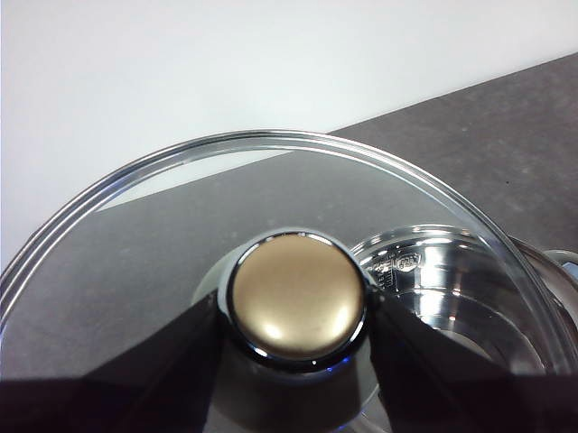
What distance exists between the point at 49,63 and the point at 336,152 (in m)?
0.61

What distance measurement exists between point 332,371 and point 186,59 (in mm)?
666

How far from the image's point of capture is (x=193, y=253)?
0.67 metres

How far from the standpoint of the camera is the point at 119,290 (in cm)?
63.9

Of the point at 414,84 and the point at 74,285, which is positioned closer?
the point at 74,285

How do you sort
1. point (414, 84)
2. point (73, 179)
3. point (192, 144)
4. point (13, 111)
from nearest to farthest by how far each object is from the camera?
point (192, 144) < point (13, 111) < point (73, 179) < point (414, 84)

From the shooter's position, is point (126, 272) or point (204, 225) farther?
point (204, 225)

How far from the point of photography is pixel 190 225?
0.72 metres

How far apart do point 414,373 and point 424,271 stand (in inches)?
11.45

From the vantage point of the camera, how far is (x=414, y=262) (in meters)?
0.37

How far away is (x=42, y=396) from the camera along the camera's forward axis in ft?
0.18

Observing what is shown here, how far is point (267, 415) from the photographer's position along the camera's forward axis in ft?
0.36

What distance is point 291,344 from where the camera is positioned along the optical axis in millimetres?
100

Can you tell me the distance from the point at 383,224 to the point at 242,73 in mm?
354

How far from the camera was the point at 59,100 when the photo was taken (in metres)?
0.65

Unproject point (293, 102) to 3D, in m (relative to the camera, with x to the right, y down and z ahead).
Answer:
(-0.005, -0.216, 0.769)

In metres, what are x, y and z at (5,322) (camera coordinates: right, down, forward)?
(-0.120, 0.044, 0.170)

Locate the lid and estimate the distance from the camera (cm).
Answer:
[270,180], 77.6 cm
